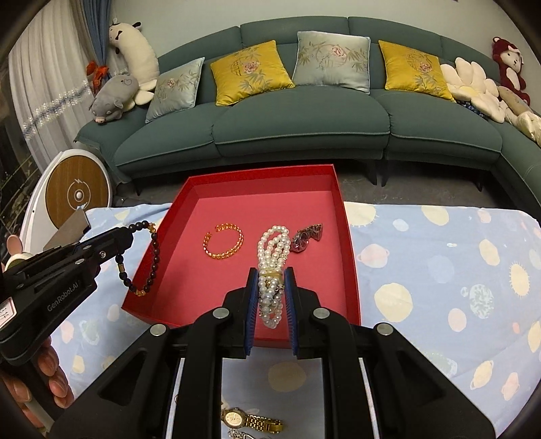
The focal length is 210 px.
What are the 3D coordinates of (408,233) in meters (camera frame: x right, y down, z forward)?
(0.183, 0.020, 0.233)

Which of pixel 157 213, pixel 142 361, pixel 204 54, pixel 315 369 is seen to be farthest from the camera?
pixel 204 54

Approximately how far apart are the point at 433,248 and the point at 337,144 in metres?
0.584

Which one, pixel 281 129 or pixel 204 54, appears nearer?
pixel 281 129

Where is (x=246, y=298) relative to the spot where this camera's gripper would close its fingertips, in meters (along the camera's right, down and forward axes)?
(-0.012, -0.002, -0.044)

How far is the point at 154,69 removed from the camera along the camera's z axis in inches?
44.43

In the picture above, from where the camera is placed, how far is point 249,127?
2.396 feet

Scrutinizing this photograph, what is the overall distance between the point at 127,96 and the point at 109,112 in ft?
0.568

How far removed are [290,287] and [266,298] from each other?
0.022 metres

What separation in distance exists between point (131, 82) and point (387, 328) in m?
1.586

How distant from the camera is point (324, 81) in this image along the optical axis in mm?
864

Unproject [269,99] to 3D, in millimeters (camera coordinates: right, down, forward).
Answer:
(-5, -528, 812)

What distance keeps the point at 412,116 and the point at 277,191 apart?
68.0cm

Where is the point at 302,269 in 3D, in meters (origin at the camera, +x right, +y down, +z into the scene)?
(0.036, 0.058, 0.232)

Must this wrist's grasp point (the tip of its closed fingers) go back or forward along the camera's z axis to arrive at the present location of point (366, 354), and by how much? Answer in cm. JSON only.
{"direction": "back", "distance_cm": 6.8}

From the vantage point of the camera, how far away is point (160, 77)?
1.043m

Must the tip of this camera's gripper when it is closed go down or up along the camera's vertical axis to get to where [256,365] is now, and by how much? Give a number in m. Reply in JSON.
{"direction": "down", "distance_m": 0.103}

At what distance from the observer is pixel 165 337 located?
0.188 feet

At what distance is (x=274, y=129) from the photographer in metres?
0.708

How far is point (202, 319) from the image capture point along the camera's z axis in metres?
0.070

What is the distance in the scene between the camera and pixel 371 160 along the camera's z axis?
829 millimetres

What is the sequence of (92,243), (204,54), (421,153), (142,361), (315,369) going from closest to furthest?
(142,361), (92,243), (315,369), (421,153), (204,54)

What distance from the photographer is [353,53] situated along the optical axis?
745 millimetres

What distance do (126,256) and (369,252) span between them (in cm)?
37.0

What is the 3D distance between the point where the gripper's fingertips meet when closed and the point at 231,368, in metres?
0.120

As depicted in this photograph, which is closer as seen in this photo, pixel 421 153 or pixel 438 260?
pixel 438 260
